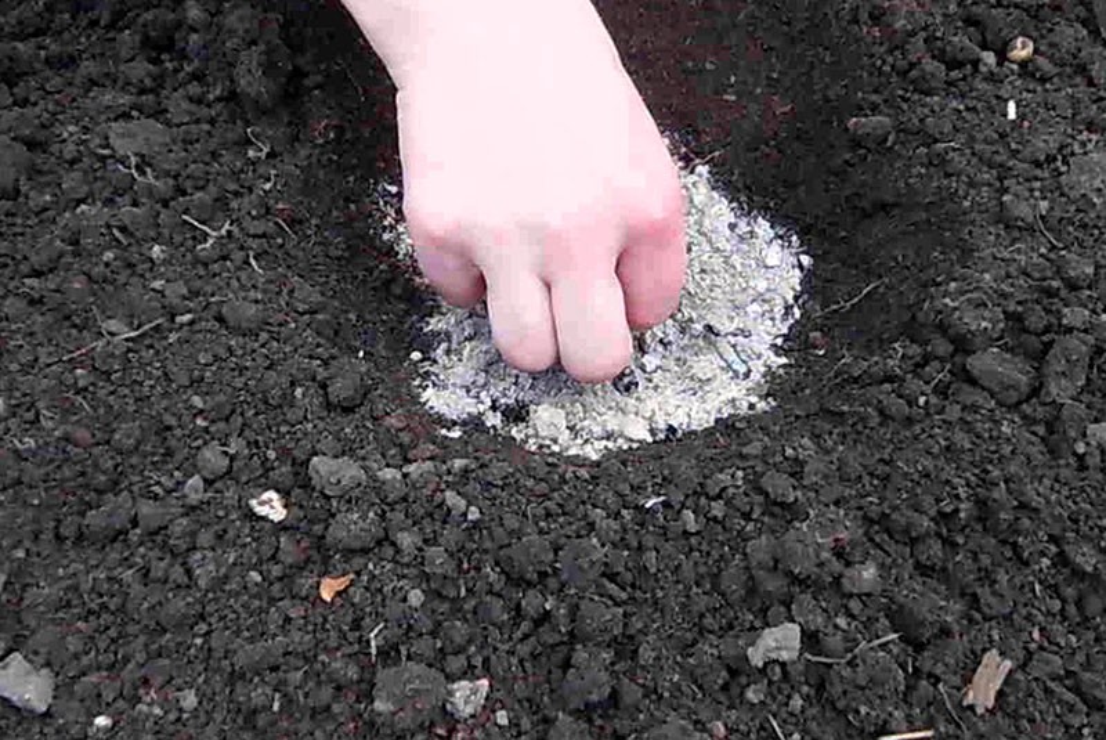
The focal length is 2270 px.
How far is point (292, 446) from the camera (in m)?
0.663
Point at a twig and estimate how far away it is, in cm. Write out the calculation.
Position in the image: (107, 340)
Edge pixels: (47, 364), (163, 321)
Span in pixels = √((163 − 47)² + (364 − 321)²) = 124 px
Actual span ≈ 3.7 cm
Distance from the camera = focal length × actual span / span in pixels = 2270 × 3.7 / 124 = 67.7 cm
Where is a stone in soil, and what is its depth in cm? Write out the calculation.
Position in the image: (1003, 375)
Edge pixels: (969, 357), (1032, 392)
Span in pixels = √((1032 − 969)² + (392 − 357)²) = 72 px
Actual span ≈ 2.1 cm
Distance from the camera = focal length × actual span / span in pixels = 2270 × 2.1 / 72 = 66.2 cm
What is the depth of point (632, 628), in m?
0.625
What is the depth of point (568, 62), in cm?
64.6
